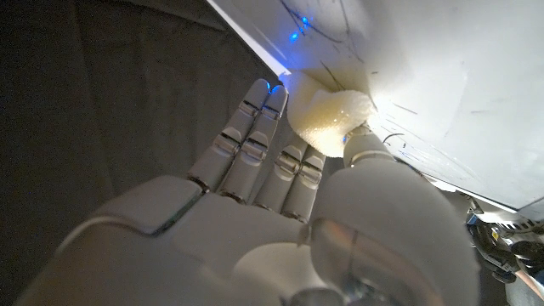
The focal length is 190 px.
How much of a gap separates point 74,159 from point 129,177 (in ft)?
0.354

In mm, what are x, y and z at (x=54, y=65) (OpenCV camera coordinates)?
(-407, -160, 349)

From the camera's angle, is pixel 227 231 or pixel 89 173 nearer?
pixel 227 231

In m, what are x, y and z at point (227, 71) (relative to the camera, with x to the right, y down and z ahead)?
(-0.125, -0.212, 0.493)

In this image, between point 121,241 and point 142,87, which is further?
point 142,87

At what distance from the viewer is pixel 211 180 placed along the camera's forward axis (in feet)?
0.296

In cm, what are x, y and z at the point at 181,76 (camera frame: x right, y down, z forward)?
(-22.3, -18.4, 44.9)

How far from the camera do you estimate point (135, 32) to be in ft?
1.247

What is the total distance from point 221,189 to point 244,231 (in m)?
0.036

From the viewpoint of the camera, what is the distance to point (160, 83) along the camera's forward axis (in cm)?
43.6

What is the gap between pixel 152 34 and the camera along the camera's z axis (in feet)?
1.289

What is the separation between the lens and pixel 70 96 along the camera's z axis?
1.235 feet

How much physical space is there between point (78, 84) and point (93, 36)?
9.1 centimetres

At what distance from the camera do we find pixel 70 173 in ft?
1.417

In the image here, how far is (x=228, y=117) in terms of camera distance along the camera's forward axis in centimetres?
54.8

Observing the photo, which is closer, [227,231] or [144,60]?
[227,231]

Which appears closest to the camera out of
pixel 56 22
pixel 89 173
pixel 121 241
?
pixel 121 241

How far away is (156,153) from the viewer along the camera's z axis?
0.499 m

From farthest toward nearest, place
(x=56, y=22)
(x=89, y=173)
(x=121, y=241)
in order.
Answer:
(x=89, y=173)
(x=56, y=22)
(x=121, y=241)

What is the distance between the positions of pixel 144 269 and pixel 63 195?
0.611m

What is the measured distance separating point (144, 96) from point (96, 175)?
0.216 metres

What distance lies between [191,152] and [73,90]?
0.255 m

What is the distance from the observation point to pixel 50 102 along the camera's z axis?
36.7 centimetres
